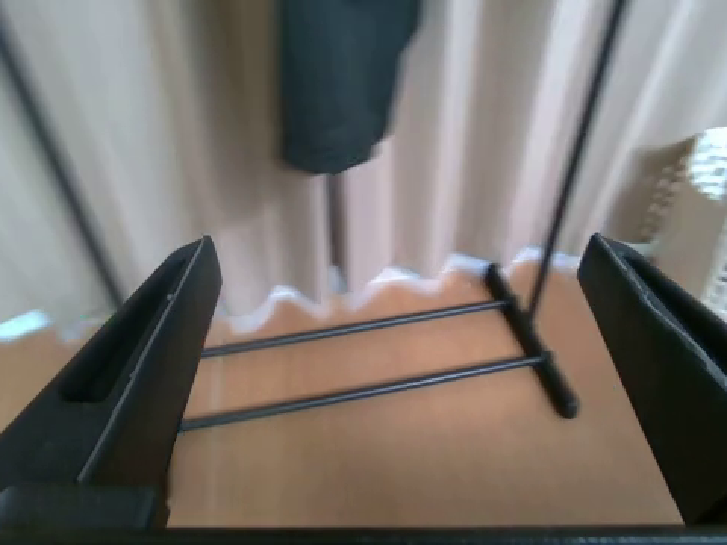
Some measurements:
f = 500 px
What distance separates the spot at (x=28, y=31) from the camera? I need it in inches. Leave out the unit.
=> 28.3
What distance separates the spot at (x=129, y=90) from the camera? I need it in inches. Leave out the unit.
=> 31.9
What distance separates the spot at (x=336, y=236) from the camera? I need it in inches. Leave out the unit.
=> 41.5
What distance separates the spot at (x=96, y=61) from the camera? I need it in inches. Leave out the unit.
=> 30.2
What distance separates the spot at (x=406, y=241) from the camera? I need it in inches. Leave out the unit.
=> 45.0
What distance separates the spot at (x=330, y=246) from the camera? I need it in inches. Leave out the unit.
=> 42.2
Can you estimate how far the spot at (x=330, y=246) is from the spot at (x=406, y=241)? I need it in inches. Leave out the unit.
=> 7.3
